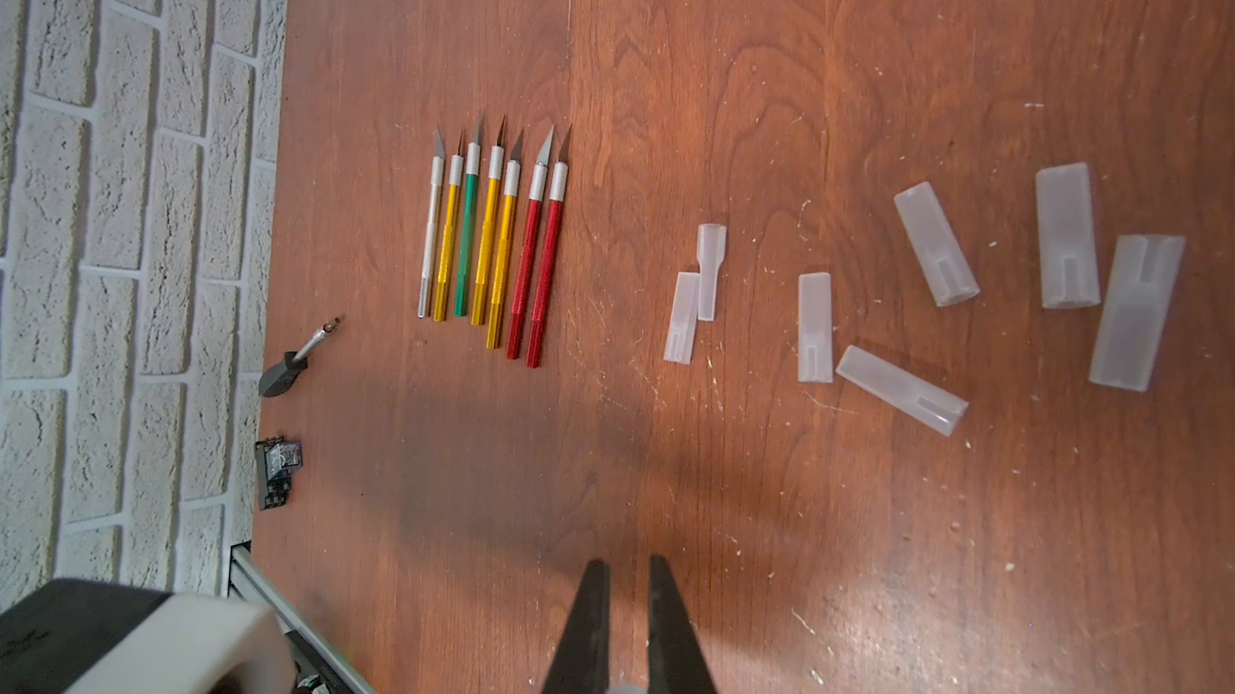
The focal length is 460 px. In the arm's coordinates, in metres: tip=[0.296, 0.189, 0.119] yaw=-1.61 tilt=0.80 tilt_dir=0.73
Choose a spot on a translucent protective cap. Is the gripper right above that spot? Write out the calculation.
Translucent protective cap: at (917, 397)
Where the gripper would land: (794, 478)
Offset right in the picture ≈ 0.045 m
Offset up in the picture ≈ 0.033 m
Picture right, in the arm's axes = (cos(yaw), sin(yaw)) = (cos(-1.61), sin(-1.61)) = (-0.039, -0.999)
Picture up, in the arm's axes = (-sin(yaw), cos(yaw)) = (0.999, -0.039)
Move = offset right * picture right + offset up * picture up = 0.045 * (-0.039, -0.999) + 0.033 * (0.999, -0.039) = (0.031, -0.046) m
Target = tip + move = (0.296, 0.189) + (0.031, -0.046) = (0.327, 0.143) m
Distance to move = sqrt(0.031^2 + (-0.046)^2) = 0.055 m
Lined up (within 0.02 m)? 0.055 >= 0.02, so no
